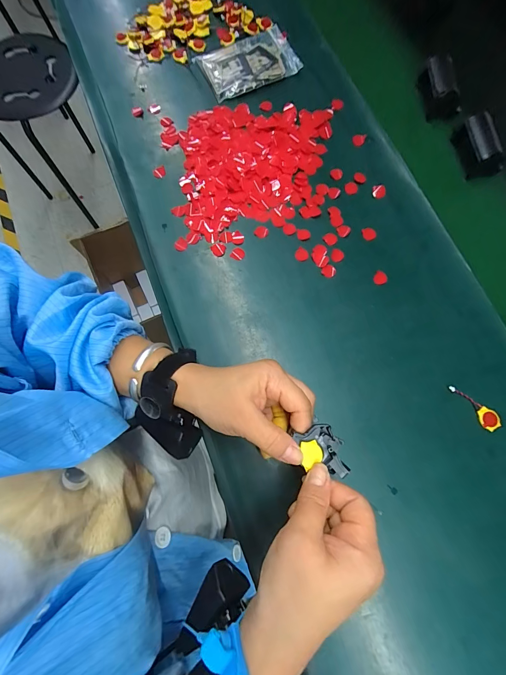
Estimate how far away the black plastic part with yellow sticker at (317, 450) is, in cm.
25.3
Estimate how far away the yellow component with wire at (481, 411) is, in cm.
32.4
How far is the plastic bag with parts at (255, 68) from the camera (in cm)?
43.4
